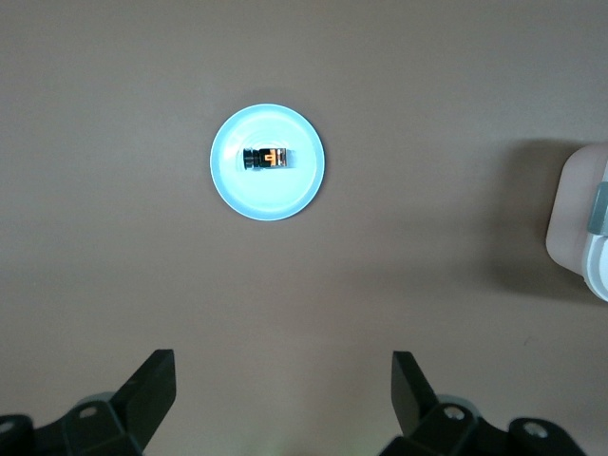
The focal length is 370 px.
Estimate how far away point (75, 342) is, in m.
0.678
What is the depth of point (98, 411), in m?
0.105
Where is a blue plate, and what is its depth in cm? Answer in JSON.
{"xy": [275, 194], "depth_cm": 60.8}
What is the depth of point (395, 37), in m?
0.565
